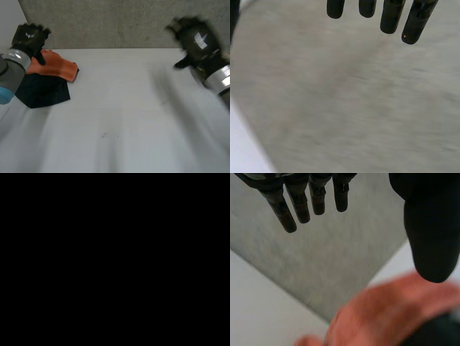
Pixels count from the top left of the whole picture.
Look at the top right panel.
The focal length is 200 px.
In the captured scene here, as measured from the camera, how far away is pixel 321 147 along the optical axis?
62.1 cm

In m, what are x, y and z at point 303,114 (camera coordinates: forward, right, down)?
(0.665, -0.143, 0.096)

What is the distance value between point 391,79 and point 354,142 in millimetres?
237

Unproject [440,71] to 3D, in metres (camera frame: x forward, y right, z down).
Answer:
(0.644, 0.300, -0.049)

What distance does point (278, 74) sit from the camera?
73.0cm

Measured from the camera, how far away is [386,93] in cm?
64.7

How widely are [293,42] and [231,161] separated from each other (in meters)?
0.479

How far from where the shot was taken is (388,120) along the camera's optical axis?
617 mm

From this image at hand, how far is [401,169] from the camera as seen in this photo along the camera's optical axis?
0.568 metres

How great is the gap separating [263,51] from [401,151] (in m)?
0.626

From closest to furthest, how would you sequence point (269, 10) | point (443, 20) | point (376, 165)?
point (376, 165)
point (443, 20)
point (269, 10)

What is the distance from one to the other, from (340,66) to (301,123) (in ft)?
0.795

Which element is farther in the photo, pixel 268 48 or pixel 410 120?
pixel 268 48

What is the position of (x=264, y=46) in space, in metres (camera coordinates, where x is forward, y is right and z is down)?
(0.784, -0.331, -0.164)

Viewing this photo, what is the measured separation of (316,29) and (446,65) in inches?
18.70

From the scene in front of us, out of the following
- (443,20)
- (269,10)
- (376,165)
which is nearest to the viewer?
(376,165)

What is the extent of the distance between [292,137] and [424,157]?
0.409 m

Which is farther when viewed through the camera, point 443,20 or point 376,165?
point 443,20

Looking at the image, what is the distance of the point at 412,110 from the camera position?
24.27 inches

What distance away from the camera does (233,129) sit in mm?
587

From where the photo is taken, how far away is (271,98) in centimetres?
70.3

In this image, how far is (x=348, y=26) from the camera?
75.0 centimetres
